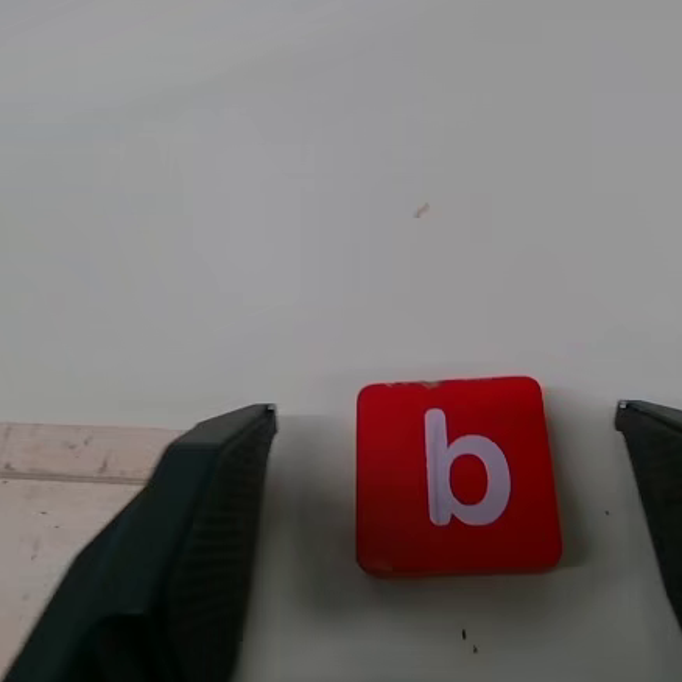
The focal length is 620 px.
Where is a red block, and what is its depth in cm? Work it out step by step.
Pixel: (457, 480)
Endpoints: (357, 480), (552, 473)
Apparent size = √((552 − 357)² + (480 − 473)²) = 195 px
Actual size ≈ 3.3 cm
Distance = focal length × actual size / apparent size = 620 × 3.3 / 195 = 10.5 cm
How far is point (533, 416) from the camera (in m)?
0.108
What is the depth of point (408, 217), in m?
0.150
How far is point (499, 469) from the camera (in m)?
0.104
